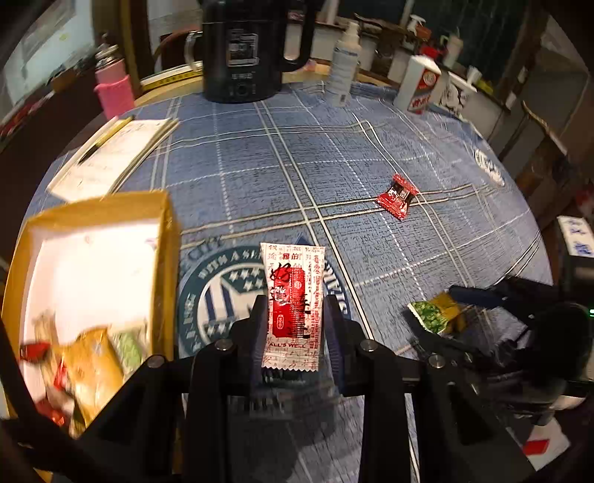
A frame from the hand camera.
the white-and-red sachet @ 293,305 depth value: 11.5 cm.
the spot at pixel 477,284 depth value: 20.5 cm.
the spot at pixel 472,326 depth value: 17.8 cm.
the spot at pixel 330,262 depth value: 19.6 cm.
